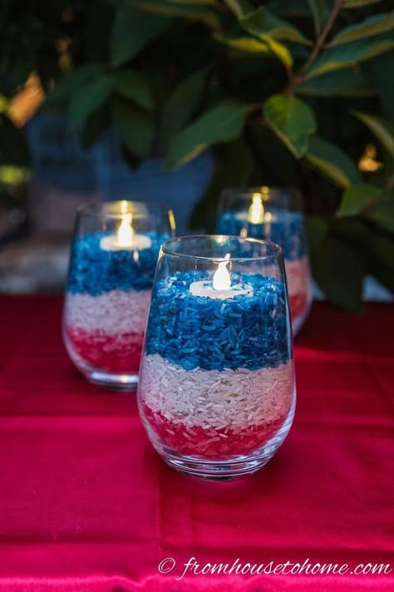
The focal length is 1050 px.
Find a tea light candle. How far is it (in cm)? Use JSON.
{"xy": [220, 285], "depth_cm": 60.9}
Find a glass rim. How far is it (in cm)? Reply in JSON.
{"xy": [223, 259], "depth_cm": 59.9}
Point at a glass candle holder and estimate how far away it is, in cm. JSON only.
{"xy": [218, 357], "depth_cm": 59.2}
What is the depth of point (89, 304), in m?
0.74
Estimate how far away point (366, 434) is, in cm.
69.6
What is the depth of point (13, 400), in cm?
74.3
